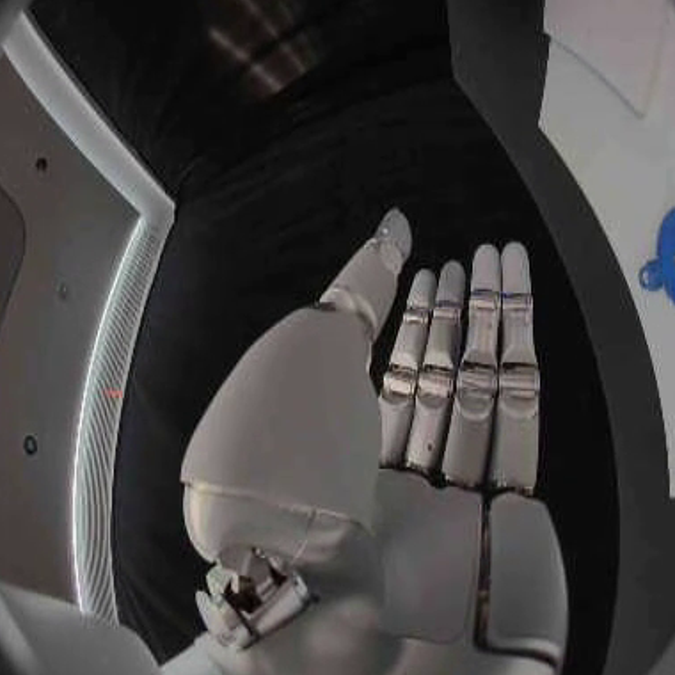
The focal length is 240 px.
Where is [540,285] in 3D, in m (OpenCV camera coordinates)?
(0.538, -0.108, 0.495)

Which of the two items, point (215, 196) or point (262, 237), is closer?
point (262, 237)

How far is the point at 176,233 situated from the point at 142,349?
63.1 centimetres

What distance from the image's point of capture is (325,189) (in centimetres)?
89.7

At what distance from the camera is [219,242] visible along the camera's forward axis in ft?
3.53

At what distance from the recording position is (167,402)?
3.008 feet

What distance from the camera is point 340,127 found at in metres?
1.00

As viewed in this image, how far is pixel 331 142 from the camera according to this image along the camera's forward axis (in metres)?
0.98

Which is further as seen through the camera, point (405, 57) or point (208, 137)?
point (208, 137)

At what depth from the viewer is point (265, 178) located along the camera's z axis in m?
1.09

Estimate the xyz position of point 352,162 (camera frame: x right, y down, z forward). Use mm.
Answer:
(56, -575, 891)

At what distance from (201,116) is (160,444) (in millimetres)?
1335

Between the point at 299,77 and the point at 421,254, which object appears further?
the point at 299,77

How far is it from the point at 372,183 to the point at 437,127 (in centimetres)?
36.9

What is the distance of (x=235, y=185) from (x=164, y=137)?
56.2cm

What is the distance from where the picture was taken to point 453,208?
669 millimetres

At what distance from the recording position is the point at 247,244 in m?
0.98

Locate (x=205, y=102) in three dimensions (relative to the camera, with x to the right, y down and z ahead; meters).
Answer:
(-0.713, -0.973, 0.931)

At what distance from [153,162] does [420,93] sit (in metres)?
1.63

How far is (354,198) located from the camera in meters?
0.83

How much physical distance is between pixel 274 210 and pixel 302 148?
33.1 centimetres

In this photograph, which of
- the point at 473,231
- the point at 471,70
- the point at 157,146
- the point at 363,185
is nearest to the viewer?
the point at 471,70

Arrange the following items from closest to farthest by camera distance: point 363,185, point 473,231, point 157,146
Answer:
1. point 473,231
2. point 363,185
3. point 157,146
